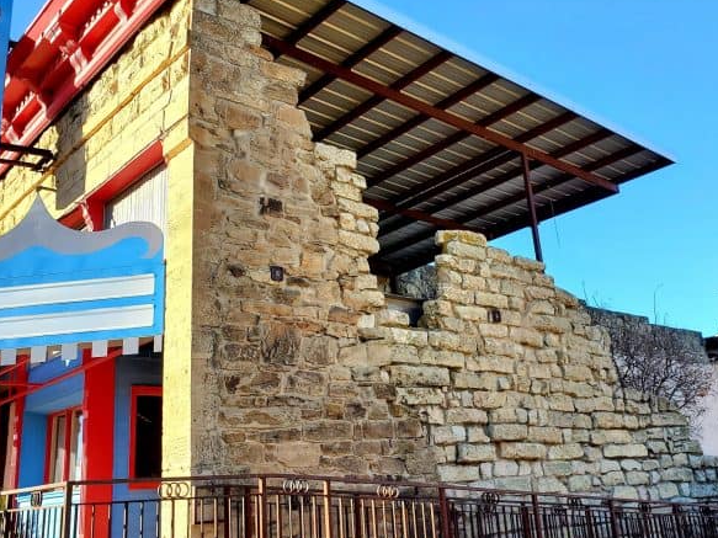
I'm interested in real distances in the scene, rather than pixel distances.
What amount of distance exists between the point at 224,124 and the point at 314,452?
324cm

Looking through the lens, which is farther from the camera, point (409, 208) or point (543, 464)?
point (409, 208)

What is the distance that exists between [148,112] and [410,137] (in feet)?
15.2

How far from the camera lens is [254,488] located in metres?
5.87

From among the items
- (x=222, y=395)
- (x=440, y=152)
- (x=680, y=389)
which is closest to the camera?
(x=222, y=395)

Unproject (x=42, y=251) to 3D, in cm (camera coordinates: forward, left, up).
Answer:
(681, 288, 16)

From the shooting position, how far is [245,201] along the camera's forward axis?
7267mm

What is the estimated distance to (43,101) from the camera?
32.6 ft

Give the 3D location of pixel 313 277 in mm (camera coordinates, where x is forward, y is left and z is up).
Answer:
(7557, 457, -84)

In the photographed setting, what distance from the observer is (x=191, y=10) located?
7369mm

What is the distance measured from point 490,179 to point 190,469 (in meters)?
8.21

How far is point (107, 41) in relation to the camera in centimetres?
868

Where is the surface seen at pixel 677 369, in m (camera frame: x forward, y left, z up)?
(14.29, -5.97, -1.88)

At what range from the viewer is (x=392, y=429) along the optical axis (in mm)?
7635

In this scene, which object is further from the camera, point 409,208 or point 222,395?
point 409,208

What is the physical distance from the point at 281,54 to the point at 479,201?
19.4ft

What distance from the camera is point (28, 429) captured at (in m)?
10.0

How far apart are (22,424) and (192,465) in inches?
194

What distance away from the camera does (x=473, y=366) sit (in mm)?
8792

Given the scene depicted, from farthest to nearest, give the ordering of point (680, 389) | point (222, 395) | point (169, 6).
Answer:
point (680, 389), point (169, 6), point (222, 395)

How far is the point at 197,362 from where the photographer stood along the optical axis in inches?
255

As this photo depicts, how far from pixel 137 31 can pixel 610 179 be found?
8.10m

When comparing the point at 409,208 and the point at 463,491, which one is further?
the point at 409,208
